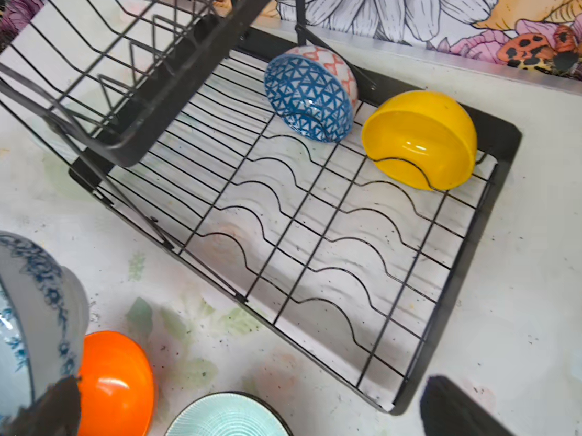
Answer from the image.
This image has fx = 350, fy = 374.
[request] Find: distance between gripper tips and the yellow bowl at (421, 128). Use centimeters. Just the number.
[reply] 32.9
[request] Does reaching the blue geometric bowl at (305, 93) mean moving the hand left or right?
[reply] right
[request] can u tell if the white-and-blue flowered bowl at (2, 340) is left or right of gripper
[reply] left
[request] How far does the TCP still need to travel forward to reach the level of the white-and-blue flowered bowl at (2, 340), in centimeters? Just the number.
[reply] 10.6
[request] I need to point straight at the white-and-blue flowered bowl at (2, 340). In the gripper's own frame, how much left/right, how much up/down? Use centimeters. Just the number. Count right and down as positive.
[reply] (-16.1, 9.3)
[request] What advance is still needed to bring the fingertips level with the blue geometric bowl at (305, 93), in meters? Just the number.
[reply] 0.334
